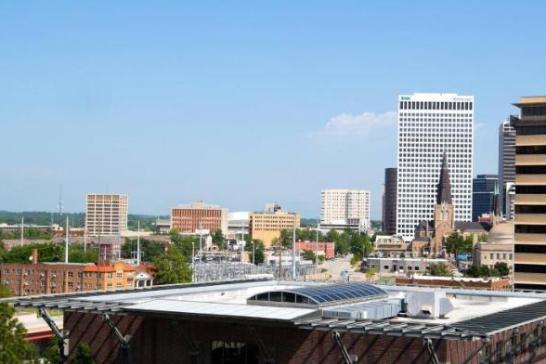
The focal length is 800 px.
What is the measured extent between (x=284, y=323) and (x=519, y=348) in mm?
12784

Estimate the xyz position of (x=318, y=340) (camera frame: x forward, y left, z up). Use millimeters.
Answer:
(35889, -2108, -7222)

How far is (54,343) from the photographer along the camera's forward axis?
146 feet

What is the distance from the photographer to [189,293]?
5030cm

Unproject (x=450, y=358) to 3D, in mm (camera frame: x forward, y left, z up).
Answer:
(32967, -7529, -7532)

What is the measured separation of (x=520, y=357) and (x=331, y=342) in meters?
11.2

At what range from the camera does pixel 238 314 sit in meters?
36.3

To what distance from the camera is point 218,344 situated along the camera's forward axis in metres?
38.8

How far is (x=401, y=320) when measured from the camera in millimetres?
36575

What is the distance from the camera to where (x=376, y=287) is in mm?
45665

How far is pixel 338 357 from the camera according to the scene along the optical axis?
1394 inches

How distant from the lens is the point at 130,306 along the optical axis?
39.4 meters

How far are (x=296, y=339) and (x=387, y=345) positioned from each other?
453cm

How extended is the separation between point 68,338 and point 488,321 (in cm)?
2270

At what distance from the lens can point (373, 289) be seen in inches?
1776

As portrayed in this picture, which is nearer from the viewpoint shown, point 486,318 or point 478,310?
point 486,318

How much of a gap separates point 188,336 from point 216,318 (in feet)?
12.5

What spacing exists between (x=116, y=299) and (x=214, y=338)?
7743 mm

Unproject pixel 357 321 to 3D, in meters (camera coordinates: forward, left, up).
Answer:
(34.62, -3.75, -6.18)

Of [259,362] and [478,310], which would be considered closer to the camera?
[259,362]
